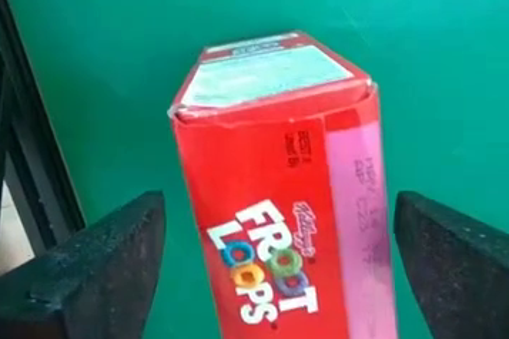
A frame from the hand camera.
To point right at the box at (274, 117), I need to shift 3 mm left and 26 mm up.
